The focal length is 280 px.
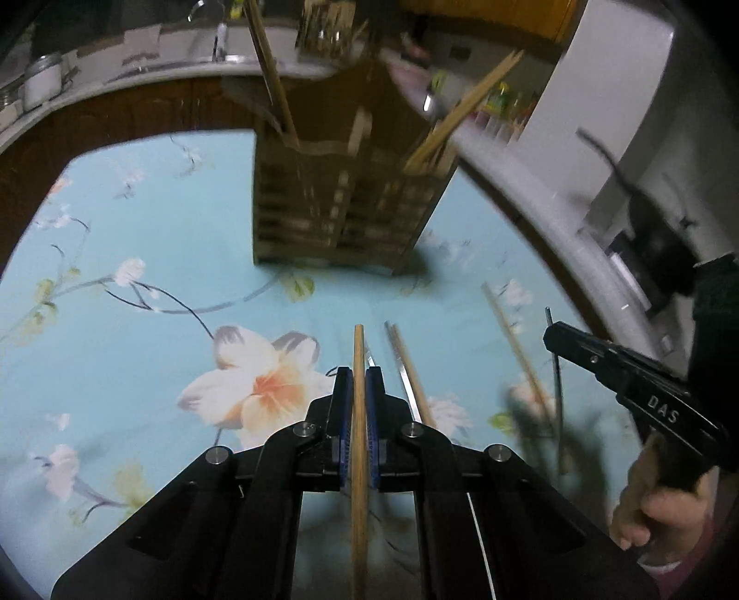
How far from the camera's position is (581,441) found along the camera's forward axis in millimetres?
211

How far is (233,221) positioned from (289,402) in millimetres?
193

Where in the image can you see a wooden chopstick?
[359, 351]

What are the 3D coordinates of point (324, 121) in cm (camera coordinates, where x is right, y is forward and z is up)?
(-2.6, 20.1, 15.1)

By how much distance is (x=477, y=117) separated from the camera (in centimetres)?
86.0

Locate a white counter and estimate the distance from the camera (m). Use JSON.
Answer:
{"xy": [531, 194], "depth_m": 0.480}

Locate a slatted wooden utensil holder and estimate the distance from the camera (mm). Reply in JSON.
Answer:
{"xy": [341, 203], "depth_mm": 207}

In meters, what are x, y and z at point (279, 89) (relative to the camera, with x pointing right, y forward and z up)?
(-0.049, 0.142, 0.138)

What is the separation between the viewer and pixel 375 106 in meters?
0.197

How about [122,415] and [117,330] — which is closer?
[122,415]

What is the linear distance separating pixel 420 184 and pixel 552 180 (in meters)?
0.741

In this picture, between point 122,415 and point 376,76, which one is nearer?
point 122,415

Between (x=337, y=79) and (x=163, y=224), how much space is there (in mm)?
217

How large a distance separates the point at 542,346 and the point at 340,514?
0.281 meters

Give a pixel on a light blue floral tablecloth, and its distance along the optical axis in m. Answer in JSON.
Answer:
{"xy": [138, 231], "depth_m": 0.223}

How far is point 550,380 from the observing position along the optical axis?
0.828 ft

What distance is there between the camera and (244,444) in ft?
0.495

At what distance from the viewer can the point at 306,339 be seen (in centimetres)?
21.0

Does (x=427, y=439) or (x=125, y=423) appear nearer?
(x=427, y=439)

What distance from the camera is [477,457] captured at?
6.7 centimetres

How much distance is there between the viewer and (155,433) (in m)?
0.133
